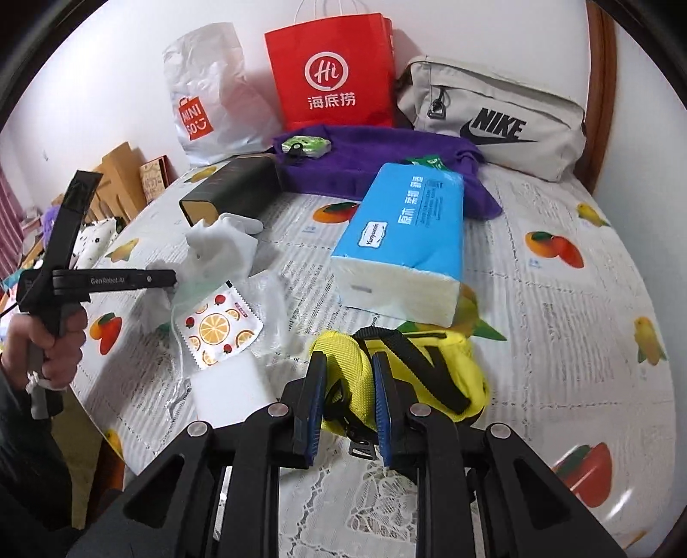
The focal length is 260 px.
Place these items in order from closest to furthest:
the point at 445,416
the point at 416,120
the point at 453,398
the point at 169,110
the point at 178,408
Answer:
the point at 445,416 → the point at 453,398 → the point at 178,408 → the point at 416,120 → the point at 169,110

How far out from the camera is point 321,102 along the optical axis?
0.420 m

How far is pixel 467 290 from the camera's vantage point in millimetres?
211

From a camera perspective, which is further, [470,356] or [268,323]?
[268,323]

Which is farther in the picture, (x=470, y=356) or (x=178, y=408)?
(x=178, y=408)

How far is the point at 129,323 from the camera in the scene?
0.224 metres

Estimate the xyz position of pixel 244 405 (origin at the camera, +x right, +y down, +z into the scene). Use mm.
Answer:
(-61, 66, 135)

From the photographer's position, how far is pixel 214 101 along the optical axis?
0.360m

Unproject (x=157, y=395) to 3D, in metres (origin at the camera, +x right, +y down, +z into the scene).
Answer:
(-0.164, 0.088, 0.170)

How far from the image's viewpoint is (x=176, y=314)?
0.677 feet

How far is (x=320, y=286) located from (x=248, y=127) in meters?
0.432

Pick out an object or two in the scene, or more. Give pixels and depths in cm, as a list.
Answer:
- yellow pouch [429, 365]: 12.7 cm
- blue tissue pack [407, 245]: 16.9 cm
- grey pouch [494, 116]: 31.4 cm

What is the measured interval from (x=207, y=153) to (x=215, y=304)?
1.536ft

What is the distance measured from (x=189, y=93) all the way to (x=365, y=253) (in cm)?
52.5

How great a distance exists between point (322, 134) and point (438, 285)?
17.07 inches

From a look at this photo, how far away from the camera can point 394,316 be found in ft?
0.655

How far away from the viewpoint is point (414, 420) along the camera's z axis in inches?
2.80

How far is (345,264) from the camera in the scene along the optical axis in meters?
0.175
